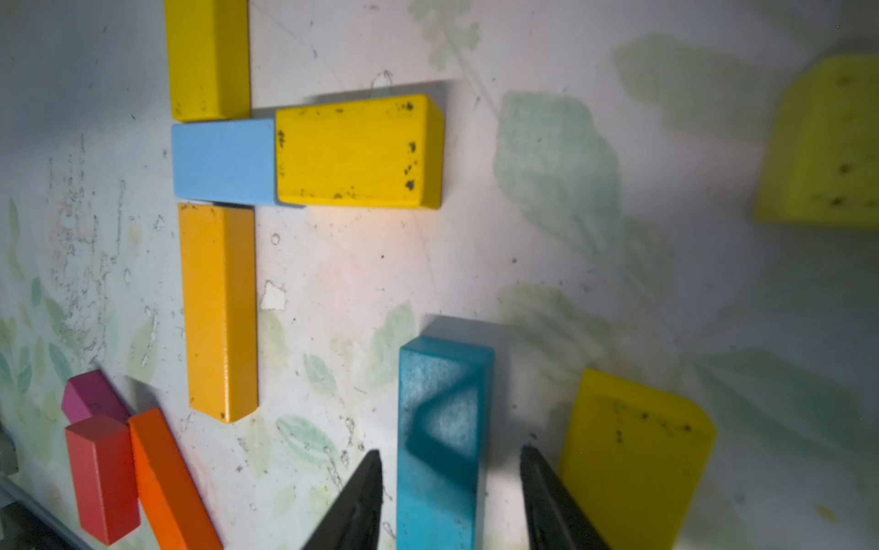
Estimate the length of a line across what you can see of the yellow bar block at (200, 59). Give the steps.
Real span ≈ 3.2 cm
Endpoints: (168, 61), (248, 58)
Span in pixels = √((248 - 168)² + (61 - 58)²) = 80 px
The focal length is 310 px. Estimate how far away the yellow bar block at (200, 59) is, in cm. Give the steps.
Distance = focal length · real span / span in pixels = 310 · 3.2 / 80 = 12.4 cm
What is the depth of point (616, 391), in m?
0.083
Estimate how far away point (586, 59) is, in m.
0.085
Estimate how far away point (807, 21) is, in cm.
6.9
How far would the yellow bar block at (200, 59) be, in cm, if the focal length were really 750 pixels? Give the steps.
Distance = focal length · real span / span in pixels = 750 · 3.2 / 80 = 30.0 cm
